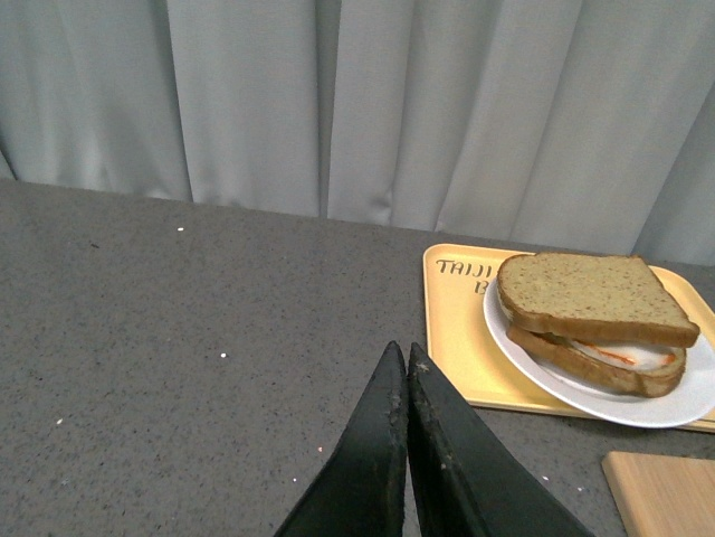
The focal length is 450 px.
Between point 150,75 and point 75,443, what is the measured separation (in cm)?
40.2

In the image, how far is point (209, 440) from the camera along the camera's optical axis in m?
0.326

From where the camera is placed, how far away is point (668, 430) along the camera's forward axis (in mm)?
367

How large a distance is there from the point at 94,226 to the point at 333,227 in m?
0.294

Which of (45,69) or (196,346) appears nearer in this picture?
(196,346)

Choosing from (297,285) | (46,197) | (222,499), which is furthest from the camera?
(46,197)

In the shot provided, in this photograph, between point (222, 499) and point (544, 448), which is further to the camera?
point (544, 448)

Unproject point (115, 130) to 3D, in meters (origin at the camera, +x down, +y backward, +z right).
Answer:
(-0.180, -0.550, -0.300)

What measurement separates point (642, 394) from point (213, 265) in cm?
43.0

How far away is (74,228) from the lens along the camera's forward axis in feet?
1.762

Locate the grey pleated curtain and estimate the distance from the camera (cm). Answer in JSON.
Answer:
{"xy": [336, 101], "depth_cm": 48.9}

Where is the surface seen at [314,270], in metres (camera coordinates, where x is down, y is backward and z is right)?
(-0.006, -0.503, -0.048)

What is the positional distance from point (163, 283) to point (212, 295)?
5.8 centimetres

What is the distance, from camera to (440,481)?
68 millimetres

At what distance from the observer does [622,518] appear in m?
0.301

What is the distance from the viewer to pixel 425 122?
1.644ft

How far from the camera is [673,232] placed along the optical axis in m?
0.563

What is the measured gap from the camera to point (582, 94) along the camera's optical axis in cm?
46.4
